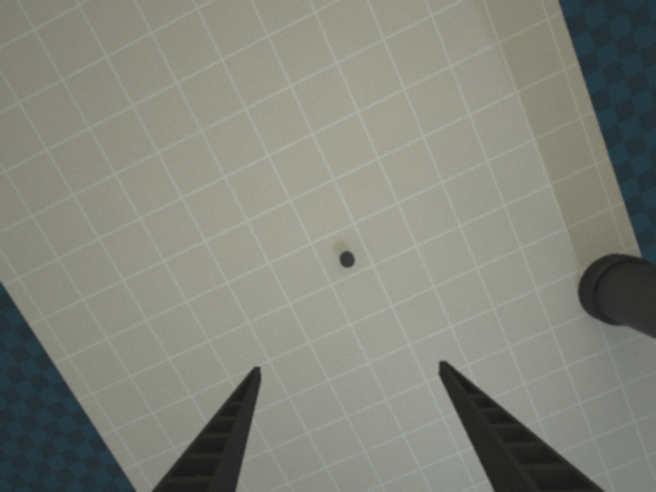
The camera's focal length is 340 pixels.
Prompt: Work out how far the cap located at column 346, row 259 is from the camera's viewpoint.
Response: Around 40.9cm

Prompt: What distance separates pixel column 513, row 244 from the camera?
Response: Around 42.3cm

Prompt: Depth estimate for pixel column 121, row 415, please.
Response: Around 45.8cm

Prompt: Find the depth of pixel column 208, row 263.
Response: Around 42.5cm

